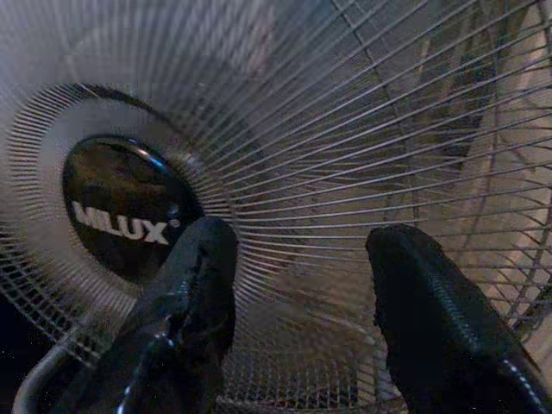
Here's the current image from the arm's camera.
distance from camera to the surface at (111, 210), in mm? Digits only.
171
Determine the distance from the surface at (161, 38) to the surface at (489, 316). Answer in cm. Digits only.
14.1
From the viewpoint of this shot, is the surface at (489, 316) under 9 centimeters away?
Yes.
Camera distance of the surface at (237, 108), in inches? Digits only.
5.6
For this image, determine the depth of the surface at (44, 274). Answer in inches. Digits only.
9.8
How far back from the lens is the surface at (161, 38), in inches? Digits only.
5.4
